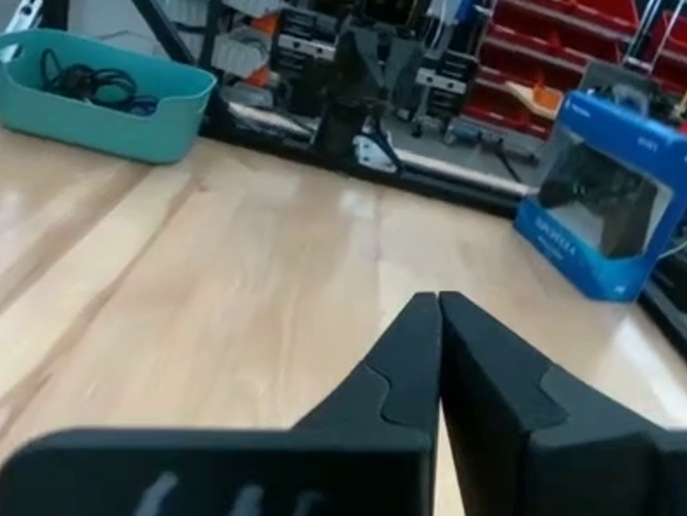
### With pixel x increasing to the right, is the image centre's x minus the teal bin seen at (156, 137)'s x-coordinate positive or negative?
positive

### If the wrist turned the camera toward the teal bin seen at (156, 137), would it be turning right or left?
left

